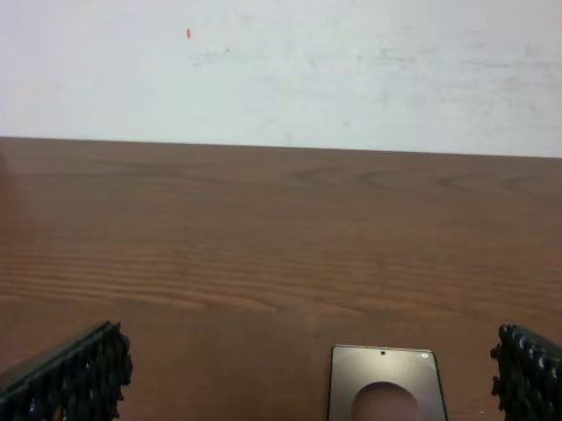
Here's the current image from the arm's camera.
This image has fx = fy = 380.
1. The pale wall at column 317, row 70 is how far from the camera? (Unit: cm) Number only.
54.7
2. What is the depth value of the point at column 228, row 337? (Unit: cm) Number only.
30.1
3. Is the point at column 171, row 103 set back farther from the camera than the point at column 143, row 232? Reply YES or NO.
YES
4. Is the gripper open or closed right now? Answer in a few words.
It's open.
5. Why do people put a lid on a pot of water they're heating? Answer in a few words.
So it boils faster.
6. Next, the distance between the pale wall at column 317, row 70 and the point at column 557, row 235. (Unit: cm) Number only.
37.7
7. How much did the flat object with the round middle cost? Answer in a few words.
Can't tell from the photo.
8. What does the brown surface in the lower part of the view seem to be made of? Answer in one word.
Wood
